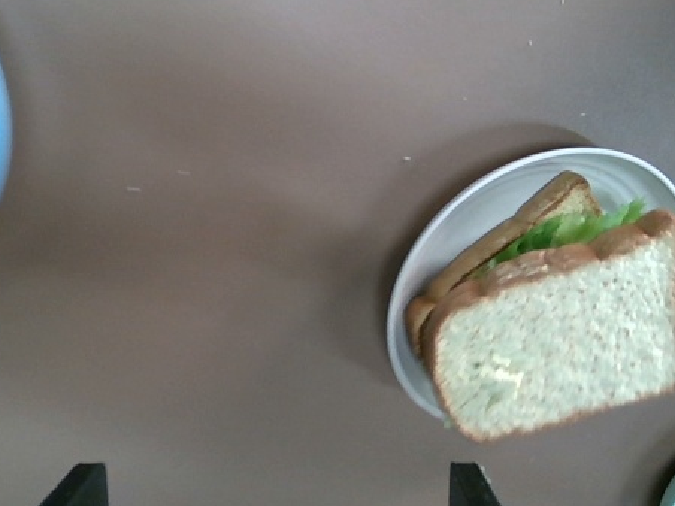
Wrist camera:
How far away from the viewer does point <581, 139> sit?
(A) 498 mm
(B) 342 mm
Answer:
(B) 342 mm
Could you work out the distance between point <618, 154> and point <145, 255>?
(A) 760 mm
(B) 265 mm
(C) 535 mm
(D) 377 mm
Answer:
(B) 265 mm
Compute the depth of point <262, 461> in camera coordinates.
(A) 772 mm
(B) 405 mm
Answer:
(B) 405 mm
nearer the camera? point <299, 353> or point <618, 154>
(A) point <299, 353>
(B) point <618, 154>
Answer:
(B) point <618, 154>
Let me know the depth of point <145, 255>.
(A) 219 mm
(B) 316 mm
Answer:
(B) 316 mm
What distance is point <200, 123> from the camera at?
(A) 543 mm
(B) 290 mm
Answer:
(B) 290 mm
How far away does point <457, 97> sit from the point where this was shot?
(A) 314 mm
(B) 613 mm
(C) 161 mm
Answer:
(A) 314 mm
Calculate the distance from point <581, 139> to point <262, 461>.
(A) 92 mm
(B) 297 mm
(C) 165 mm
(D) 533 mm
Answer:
(B) 297 mm
